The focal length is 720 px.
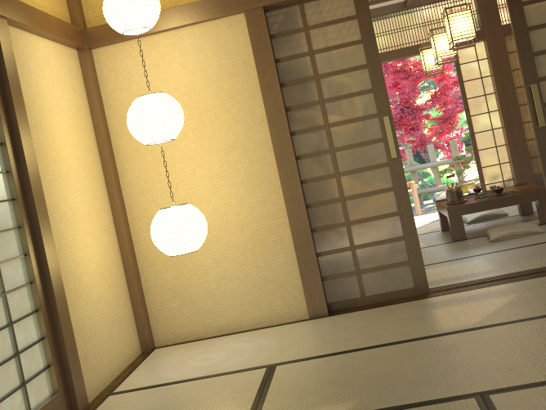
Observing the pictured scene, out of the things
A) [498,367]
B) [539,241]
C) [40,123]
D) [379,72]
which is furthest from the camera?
[539,241]

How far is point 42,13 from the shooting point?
4463 mm

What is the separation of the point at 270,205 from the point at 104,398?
176 cm

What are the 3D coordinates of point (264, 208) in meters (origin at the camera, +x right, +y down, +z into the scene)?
(-0.06, 0.02, 5.20)

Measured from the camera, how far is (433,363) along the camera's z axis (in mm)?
3585

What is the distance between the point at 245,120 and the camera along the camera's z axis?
5168 millimetres

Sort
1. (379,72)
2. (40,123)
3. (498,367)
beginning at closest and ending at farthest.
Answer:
(498,367), (40,123), (379,72)

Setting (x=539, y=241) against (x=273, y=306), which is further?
(x=539, y=241)

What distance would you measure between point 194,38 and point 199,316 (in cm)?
201

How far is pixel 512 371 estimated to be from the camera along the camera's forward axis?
10.6 ft

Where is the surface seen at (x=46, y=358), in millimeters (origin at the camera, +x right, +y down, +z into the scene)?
(-1198, 806, 3856)

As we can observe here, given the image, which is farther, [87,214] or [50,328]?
[87,214]

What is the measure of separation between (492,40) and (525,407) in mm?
8062

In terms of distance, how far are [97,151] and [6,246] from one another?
1634 millimetres

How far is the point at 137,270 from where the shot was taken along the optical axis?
5306 mm

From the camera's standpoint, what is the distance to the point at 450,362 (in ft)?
11.6

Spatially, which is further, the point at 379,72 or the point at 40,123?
the point at 379,72

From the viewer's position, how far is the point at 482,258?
6.05 meters

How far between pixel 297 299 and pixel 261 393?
1.56 meters

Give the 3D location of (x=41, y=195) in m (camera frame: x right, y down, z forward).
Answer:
(-1.28, -0.05, 4.01)

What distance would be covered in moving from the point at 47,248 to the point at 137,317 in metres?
1.44

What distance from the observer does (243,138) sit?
518cm

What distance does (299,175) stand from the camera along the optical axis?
5152 millimetres
